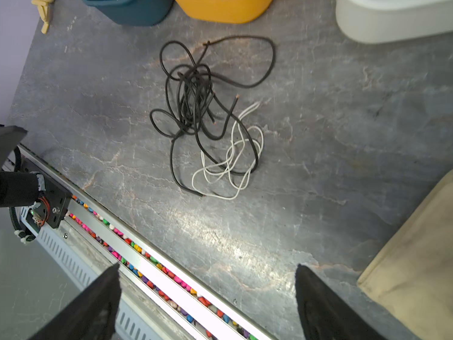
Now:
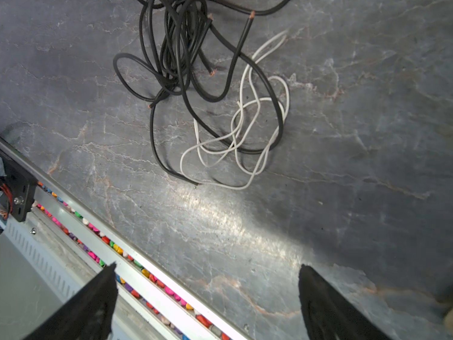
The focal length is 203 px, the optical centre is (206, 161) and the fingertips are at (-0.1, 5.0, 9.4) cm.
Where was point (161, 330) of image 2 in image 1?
[170, 312]
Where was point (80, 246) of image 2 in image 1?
[105, 248]
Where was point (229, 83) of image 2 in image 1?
[225, 128]
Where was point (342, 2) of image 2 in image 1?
[293, 85]
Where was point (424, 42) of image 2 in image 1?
[338, 112]
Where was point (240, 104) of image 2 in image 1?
[232, 142]
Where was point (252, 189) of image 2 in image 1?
[240, 199]
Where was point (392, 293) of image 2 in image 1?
[328, 267]
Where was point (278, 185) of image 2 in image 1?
[257, 196]
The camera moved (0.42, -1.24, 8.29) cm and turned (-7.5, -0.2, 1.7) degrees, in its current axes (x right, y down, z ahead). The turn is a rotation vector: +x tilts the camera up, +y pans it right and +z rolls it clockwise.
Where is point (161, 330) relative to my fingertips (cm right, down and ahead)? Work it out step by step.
Match in image 1: (170, 312)
Lens distortion: small
Without the rotation = (170, 312) rotated by (7.5, 0.2, -1.7) degrees = (177, 275)
Parallax in y = 275 - 330 = -55 px
Pixels from centre = 275 - 161 = 114 px
Depth = (focal length * move down - pixels from centre * move ahead) / parallax = (203 * (-1.24) - 114 * 8.29) / (-55) = (-251.72 - 945.06) / (-55) = -1196.78 / (-55) = 21.8 cm
Right of the camera ~ -4.9 cm
Down from the camera ~ 17.0 cm
From the fingertips = (right, down, depth) - fingertips = (-4.9, 17.0, 21.8) - (-0.1, 5.0, 9.4) = (-4.8, 12.0, 12.4) cm
Is that point where the fingertips would close? no
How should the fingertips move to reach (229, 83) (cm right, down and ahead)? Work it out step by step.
Match in image 1: (225, 128)
Lens distortion: small
Without the rotation = (225, 128) rotated by (7.5, 0.2, -1.7) degrees = (225, 99)
Parallax in y = 99 - 83 = 16 px
Pixels from centre = 99 - 161 = -62 px
Depth = (focal length * move down - pixels from centre * move ahead) / parallax = (203 * (-1.24) - (-62) * 8.29) / 16 = (-251.72 - (-513.98)) / 16 = 262.26 / 16 = 16.4 cm
Right of the camera ~ 1.8 cm
Down from the camera ~ -5.9 cm
From the fingertips = (right, down, depth) - fingertips = (1.8, -5.9, 16.4) - (-0.1, 5.0, 9.4) = (1.9, -10.9, 7.0) cm
Is that point where the fingertips would close? no
